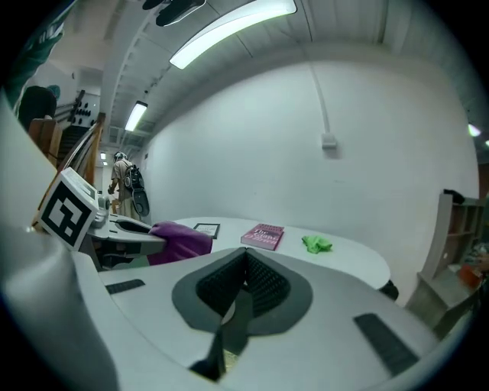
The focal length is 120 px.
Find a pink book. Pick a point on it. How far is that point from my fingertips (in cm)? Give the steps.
Where the fingertips would meet: pixel (237, 248), depth: about 10.7 cm
Pink book: pixel (262, 237), depth: about 50.0 cm
Forward = object depth - fingertip depth = 50.0 - 10.7 = 39.3 cm
Right of the fingertips: about 8.5 cm
Down from the fingertips: about 13.9 cm
Straight-line distance = sqrt(forward^2 + right^2 + down^2) = sqrt(39.3^2 + 8.5^2 + 13.9^2) = 42.5 cm
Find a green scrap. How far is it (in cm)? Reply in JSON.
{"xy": [316, 243], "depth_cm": 40.1}
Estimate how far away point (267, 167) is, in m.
0.818
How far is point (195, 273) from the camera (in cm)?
6.4
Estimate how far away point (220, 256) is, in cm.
9.1
